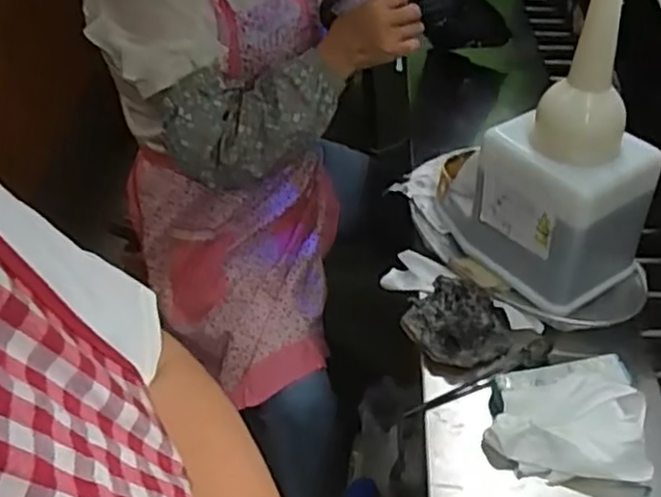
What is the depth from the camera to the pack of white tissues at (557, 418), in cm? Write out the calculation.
Edges: (483, 433), (644, 433)
Physical size parallel to the image plane ≈ 15.3 cm
Apparent size = 644 - 483 = 161 px
Focal length ≈ 740 px
Distance = focal length * physical size / apparent size = 740 * 15.3 / 161 = 70.3 cm
